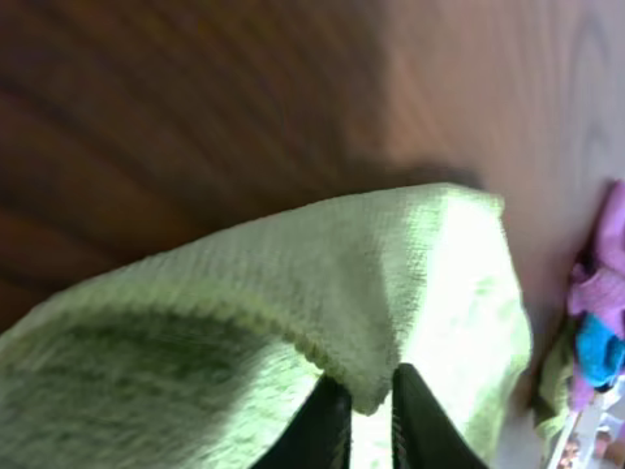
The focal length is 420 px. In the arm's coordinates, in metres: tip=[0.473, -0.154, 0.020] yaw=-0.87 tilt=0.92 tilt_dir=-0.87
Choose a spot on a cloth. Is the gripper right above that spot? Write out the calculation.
Cloth: at (149, 375)
Spot straight below the gripper: (280, 335)
Error right in the image ≈ -0.035 m
Error up in the image ≈ 0.015 m (measured parallel to the ground, though from here the point appears below the landing spot)
Image right, in the arm's axes = (cos(yaw), sin(yaw)) = (cos(-0.87), sin(-0.87)) = (0.645, -0.764)
Image up, in the arm's axes = (-sin(yaw), cos(yaw)) = (0.764, 0.645)
Move = error right × image right + error up × image up = -0.035 × (0.645, -0.764) + 0.015 × (0.764, 0.645) = (-0.011, 0.036) m
New position = tip + move = (0.473, -0.154) + (-0.011, 0.036) = (0.462, -0.118) m
Distance to move = √((-0.011)² + 0.036²) = 0.038 m
Lined up (within 0.02 m)? 0.038 ≥ 0.02, so no
